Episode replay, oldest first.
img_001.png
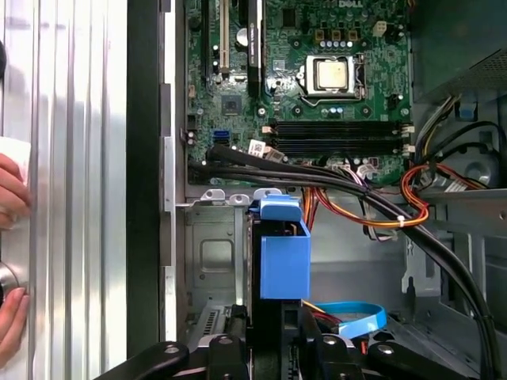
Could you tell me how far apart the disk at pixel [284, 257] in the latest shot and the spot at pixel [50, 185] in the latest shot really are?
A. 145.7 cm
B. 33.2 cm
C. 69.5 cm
B. 33.2 cm
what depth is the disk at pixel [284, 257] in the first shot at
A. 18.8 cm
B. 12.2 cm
B. 12.2 cm
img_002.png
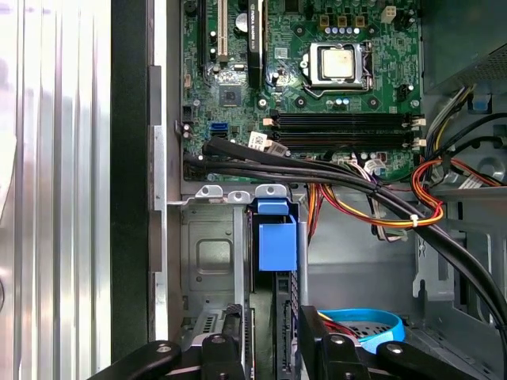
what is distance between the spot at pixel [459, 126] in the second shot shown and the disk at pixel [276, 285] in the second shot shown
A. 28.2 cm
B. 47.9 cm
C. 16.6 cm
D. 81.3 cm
A. 28.2 cm
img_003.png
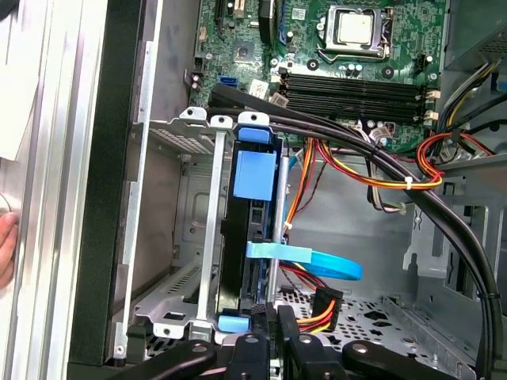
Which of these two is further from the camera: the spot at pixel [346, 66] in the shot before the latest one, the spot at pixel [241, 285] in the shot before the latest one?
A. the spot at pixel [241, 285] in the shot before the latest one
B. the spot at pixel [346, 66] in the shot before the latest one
B. the spot at pixel [346, 66] in the shot before the latest one
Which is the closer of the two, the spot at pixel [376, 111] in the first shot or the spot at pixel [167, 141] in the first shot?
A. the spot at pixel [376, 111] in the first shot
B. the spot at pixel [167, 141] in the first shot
B. the spot at pixel [167, 141] in the first shot
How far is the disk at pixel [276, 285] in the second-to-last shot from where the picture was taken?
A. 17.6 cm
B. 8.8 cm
A. 17.6 cm
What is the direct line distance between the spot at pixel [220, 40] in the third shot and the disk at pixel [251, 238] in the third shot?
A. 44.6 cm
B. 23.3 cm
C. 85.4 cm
B. 23.3 cm
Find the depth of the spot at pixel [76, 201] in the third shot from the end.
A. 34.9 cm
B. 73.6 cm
A. 34.9 cm
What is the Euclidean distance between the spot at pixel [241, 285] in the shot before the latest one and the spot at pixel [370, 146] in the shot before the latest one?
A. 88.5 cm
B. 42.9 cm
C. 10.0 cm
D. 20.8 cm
D. 20.8 cm
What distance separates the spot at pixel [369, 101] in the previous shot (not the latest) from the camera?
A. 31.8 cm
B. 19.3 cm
A. 31.8 cm
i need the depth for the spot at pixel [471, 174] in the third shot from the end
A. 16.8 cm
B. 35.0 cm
B. 35.0 cm
